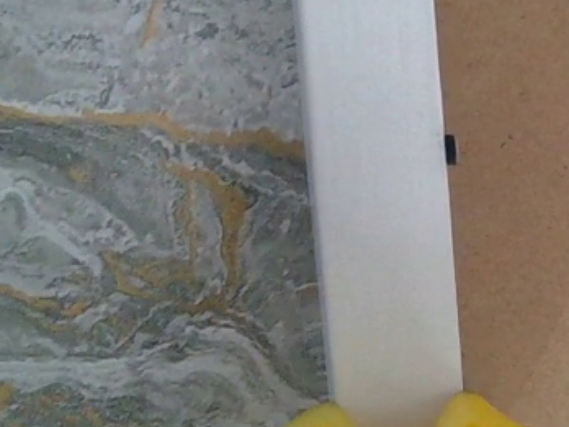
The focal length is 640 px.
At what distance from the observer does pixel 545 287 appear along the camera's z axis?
0.366ft

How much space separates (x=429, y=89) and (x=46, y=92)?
6.2 cm

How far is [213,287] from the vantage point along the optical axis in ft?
0.368

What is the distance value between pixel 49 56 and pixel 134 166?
22 millimetres

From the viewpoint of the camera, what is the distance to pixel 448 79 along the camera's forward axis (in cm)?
11.0

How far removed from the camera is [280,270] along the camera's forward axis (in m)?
0.112

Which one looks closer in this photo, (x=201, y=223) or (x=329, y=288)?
(x=329, y=288)

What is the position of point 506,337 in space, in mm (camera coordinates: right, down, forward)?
(40, 23, 112)

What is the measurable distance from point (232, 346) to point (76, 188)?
0.037 m

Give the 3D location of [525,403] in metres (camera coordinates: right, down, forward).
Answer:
(0.044, 0.035, 0.113)

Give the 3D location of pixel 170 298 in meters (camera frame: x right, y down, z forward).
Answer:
(-0.019, 0.014, 0.112)

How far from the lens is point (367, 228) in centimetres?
9.0

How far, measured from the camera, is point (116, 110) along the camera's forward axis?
0.110 meters

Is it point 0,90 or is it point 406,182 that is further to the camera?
point 0,90

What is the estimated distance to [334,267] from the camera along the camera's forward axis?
90 mm

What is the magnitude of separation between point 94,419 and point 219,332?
25 millimetres

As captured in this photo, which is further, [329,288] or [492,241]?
[492,241]

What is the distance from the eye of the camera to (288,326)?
11.3 centimetres

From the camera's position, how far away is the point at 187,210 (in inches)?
4.37

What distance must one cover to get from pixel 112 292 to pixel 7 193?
23 millimetres
